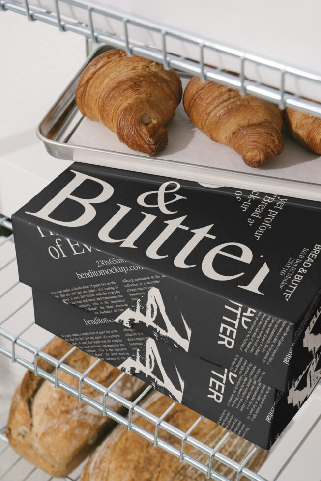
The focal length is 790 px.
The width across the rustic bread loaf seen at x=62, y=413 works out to 11.6 cm.
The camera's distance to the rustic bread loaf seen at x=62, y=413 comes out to 93.0 cm.
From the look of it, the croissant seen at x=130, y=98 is 66.6 cm from the camera.
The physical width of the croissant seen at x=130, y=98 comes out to 9.2 cm.
